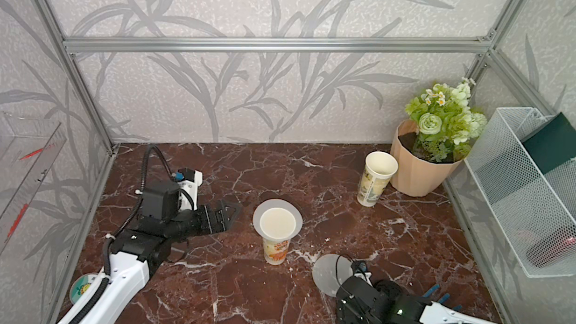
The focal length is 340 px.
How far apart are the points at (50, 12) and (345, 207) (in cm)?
97.2
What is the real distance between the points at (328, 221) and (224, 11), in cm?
66.1
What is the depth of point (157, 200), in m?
0.602
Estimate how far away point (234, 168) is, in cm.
116.3
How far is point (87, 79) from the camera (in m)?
1.052
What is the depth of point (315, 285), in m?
0.906
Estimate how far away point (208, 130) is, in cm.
123.8
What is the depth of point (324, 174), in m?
1.158
